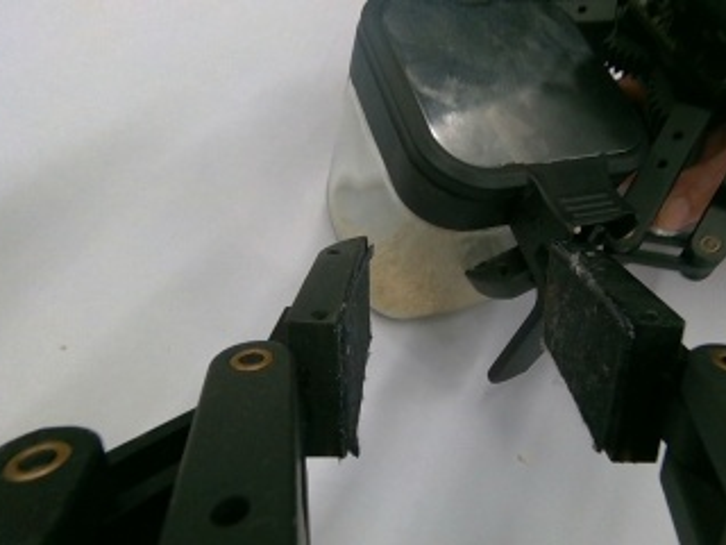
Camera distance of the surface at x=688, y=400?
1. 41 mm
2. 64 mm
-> 2.
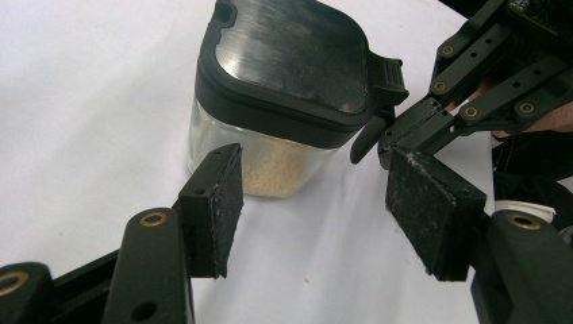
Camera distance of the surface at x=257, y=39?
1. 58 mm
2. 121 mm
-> 2.
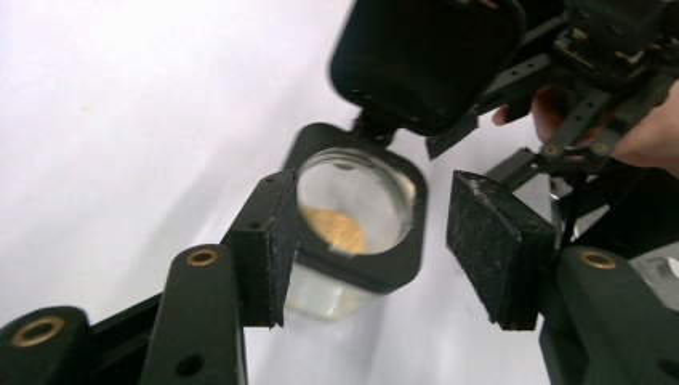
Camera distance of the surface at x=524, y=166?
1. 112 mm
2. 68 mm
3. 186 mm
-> 3.
